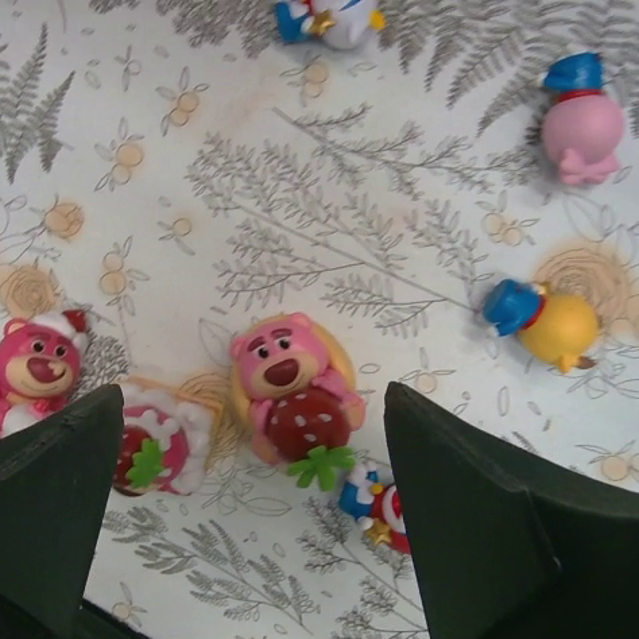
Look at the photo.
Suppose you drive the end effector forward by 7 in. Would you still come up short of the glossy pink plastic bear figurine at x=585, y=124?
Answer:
No
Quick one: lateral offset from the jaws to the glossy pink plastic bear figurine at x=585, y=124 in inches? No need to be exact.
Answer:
About 5 in to the right, I think.
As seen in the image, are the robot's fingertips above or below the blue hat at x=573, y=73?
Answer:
The robot's fingertips appear below the blue hat at x=573, y=73 in the image.
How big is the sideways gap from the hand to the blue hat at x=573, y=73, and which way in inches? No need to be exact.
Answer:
That's 5 in to the right.
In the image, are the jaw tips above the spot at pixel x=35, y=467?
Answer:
Yes.
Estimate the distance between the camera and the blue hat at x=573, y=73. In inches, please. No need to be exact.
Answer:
It's about 8 in away.
